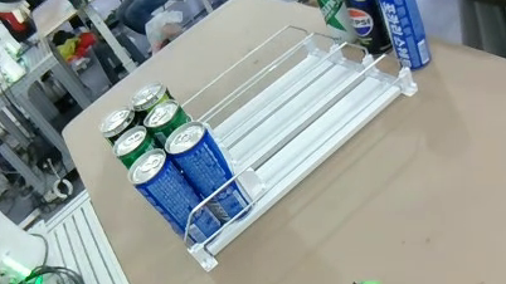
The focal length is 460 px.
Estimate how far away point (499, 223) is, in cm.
41.6
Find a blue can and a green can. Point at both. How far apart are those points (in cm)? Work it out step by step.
Blue can: at (191, 146), depth ≈ 49.2 cm
Green can: at (166, 114), depth ≈ 56.6 cm
Gap in the image plane ≈ 6.1 cm
Depth gap = 56.6 - 49.2 = 7.4 cm
Straight-line distance = √(gap in the image plane² + depth gap²) = √(6.1² + 7.4²) = 9.6 cm
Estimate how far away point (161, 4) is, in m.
2.829
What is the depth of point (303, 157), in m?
0.606
